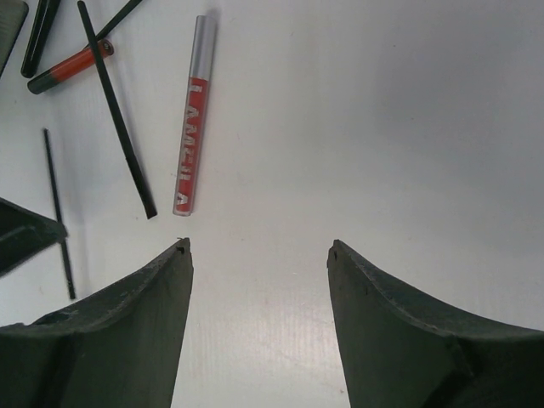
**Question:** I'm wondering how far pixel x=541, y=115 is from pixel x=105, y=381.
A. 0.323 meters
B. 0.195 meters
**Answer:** B

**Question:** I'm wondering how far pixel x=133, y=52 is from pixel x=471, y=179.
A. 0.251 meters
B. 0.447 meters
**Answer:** A

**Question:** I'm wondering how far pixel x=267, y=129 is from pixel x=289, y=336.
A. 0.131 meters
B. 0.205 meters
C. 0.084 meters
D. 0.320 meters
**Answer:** A

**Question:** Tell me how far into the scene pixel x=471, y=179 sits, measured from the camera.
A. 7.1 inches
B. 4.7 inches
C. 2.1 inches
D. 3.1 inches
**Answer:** A

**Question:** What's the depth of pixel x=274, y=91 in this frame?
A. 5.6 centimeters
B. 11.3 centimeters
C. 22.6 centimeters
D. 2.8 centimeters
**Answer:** C

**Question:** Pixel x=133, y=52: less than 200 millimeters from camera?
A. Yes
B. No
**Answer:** B

